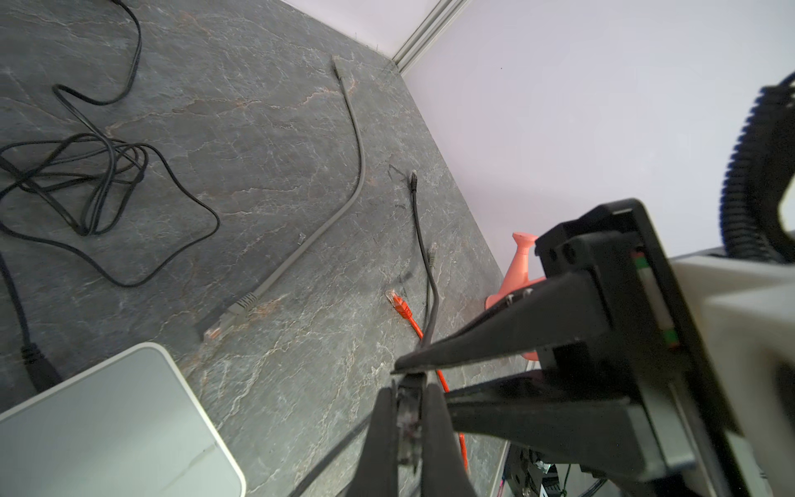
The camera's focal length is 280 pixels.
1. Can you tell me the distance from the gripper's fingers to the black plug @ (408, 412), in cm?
Roughly 1 cm.
